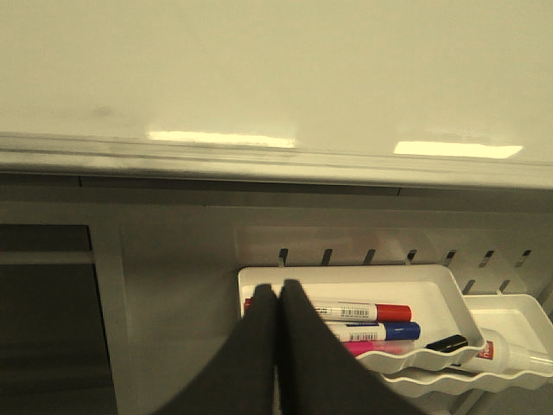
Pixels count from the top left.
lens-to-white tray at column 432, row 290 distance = 408 millimetres.
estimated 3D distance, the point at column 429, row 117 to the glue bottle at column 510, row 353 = 237 millimetres.
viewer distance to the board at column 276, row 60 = 257 millimetres.
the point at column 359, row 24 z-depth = 266 millimetres.
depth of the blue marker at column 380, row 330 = 359 millimetres.
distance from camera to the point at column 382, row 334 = 357 millimetres.
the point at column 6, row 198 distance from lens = 265 millimetres.
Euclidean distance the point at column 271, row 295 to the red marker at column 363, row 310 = 288 millimetres.
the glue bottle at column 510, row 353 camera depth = 377 millimetres.
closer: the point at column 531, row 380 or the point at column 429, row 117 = The point at column 429, row 117.
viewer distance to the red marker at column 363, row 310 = 371 millimetres.
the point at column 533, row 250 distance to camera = 417 millimetres.
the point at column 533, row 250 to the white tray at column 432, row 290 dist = 108 millimetres.
